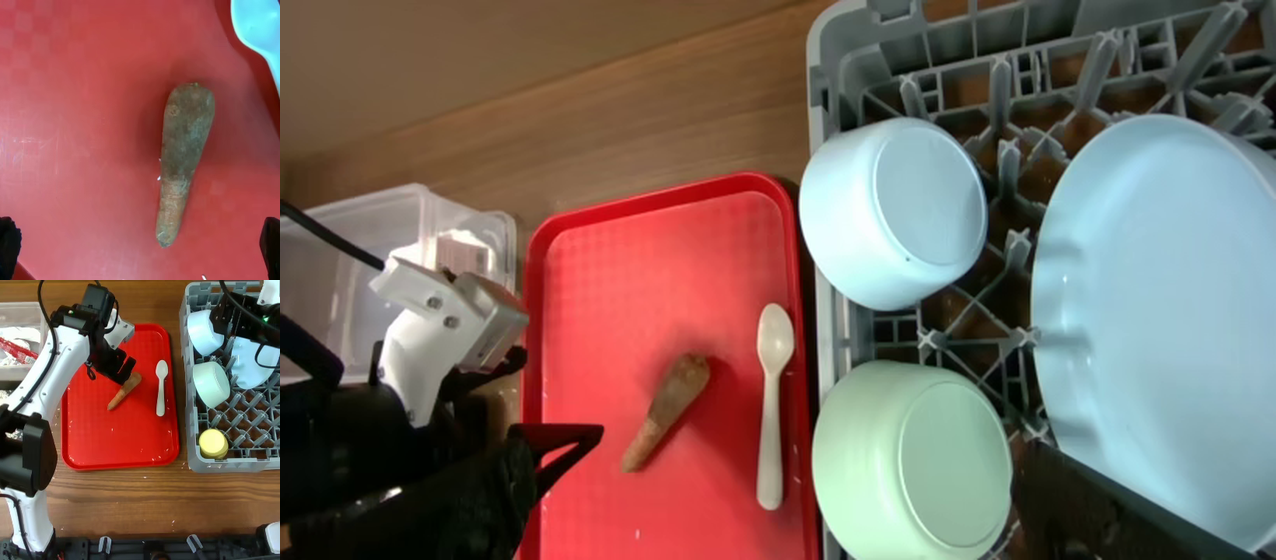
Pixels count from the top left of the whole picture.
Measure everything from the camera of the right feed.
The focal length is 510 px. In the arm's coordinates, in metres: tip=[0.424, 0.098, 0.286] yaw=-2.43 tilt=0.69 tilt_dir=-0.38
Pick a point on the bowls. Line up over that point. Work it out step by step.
Bowls: pixel (894, 211)
Spot straight below the gripper: (900, 403)
Gap right in the picture ≈ 0.001 m
Gap up in the picture ≈ 0.101 m
Picture right, in the arm's axes = (cos(yaw), sin(yaw)) = (cos(-2.43), sin(-2.43)) = (-0.757, -0.653)
Picture up, in the arm's axes = (-sin(yaw), cos(yaw)) = (0.653, -0.757)
Move = gap right × picture right + gap up × picture up = 0.001 × (-0.757, -0.653) + 0.101 × (0.653, -0.757) = (0.065, -0.077) m
Goal = tip + move = (0.424, 0.098) + (0.065, -0.077) = (0.489, 0.021) m
Length of the move = √(0.065² + (-0.077)²) = 0.101 m
Lined up to begin with (within 0.02 m)? 0.101 ≥ 0.02, so no
